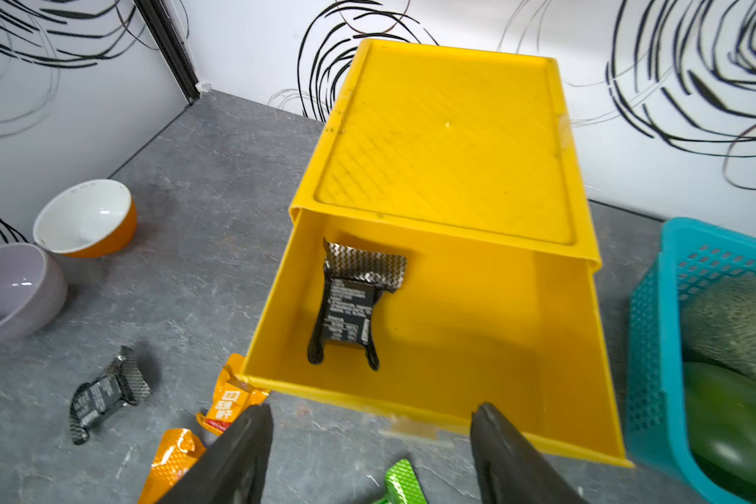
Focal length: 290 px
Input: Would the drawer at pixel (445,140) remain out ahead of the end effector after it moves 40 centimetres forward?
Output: no
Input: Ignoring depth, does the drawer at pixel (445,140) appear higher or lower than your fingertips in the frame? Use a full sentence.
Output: The drawer at pixel (445,140) is higher in the frame.
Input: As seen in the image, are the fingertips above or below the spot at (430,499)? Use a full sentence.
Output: The fingertips appear above the spot at (430,499) in the image.
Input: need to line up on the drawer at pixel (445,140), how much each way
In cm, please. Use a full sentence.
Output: The planar move that aligns the end effector with the drawer at pixel (445,140) is 5.4 centimetres right and 5.9 centimetres up.
